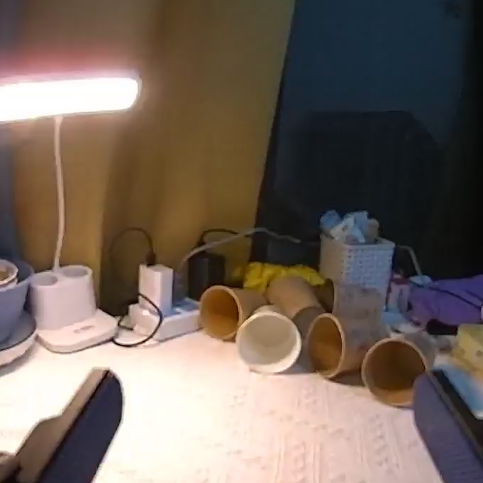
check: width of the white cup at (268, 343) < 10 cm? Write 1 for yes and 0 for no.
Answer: 1
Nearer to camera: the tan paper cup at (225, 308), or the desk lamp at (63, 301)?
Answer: I'd say the desk lamp.
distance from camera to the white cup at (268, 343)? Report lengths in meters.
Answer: It's roughly 0.494 m from the lens.
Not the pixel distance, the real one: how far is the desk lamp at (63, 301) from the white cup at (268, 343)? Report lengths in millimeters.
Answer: Just about 260 mm.
